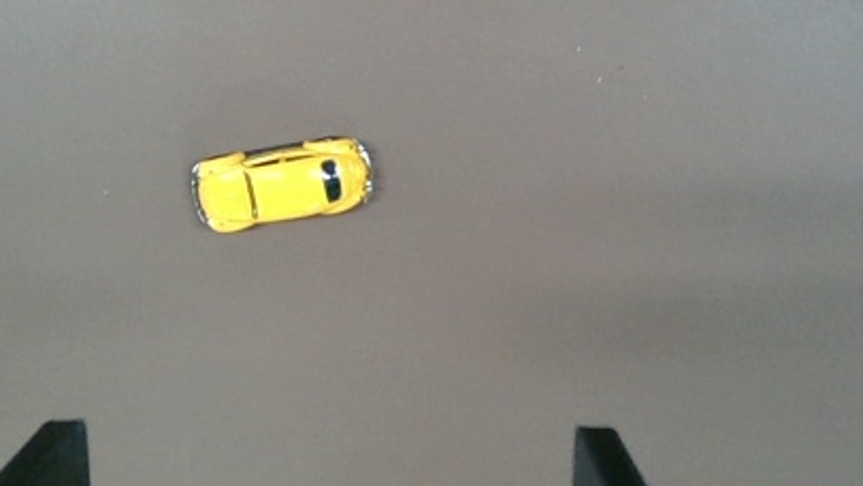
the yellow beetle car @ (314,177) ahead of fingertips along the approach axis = 334 mm.
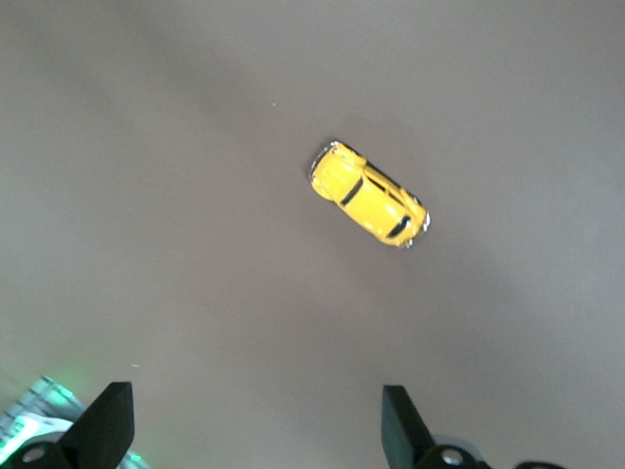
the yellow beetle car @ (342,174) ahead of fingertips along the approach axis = 202 mm.
